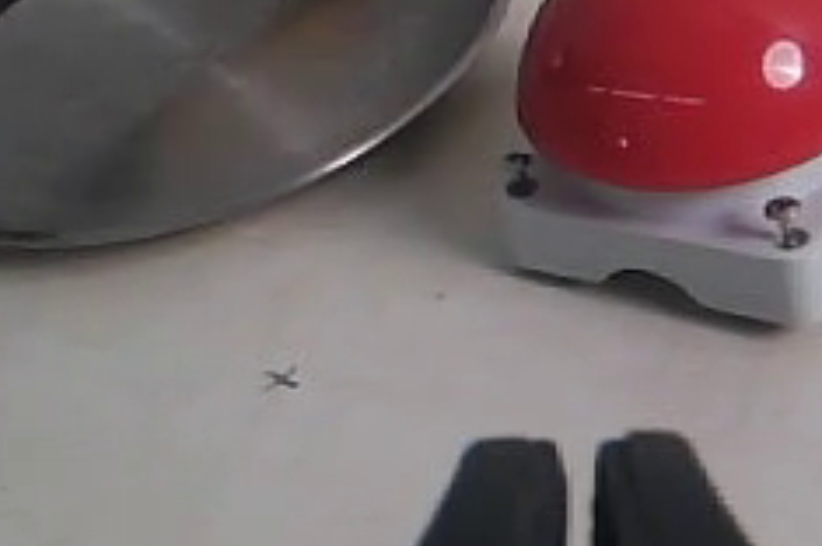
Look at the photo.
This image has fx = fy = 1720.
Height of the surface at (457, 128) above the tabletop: 0.00 meters
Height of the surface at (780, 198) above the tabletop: 0.03 meters
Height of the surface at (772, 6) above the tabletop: 0.07 meters
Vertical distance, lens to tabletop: 0.28 meters
